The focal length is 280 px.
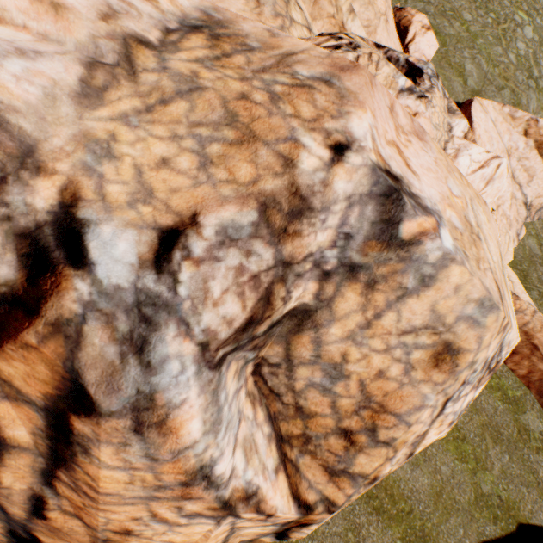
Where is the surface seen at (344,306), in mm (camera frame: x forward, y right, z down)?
(3534, 942, 453)

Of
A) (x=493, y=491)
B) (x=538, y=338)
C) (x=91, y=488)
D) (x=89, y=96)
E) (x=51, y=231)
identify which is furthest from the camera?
(x=538, y=338)

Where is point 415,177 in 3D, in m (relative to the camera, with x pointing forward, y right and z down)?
(3.57, 1.87, -1.22)

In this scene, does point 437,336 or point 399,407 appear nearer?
point 437,336

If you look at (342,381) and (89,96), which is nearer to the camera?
(89,96)

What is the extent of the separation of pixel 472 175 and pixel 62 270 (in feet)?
36.6

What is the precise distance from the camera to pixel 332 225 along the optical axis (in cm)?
314

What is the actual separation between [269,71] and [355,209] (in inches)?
73.2

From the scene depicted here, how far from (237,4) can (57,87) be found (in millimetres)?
7083

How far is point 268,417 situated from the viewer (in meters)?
4.07

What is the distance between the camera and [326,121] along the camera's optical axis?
2.96 metres

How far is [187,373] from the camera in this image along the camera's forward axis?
104 inches

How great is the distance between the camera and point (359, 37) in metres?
8.42

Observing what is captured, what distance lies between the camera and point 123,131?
8.81ft

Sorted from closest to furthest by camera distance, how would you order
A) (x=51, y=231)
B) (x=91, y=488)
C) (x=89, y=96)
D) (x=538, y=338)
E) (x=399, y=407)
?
(x=51, y=231) → (x=89, y=96) → (x=91, y=488) → (x=399, y=407) → (x=538, y=338)

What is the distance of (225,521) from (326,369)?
7.99ft

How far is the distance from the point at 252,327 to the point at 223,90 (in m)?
2.56

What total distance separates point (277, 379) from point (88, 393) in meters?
2.46

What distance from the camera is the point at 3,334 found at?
7.58 feet

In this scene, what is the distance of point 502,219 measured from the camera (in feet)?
44.3

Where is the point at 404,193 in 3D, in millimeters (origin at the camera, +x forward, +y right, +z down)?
(3119, 1508, -890)

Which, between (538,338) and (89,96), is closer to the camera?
(89,96)

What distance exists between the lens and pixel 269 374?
403cm
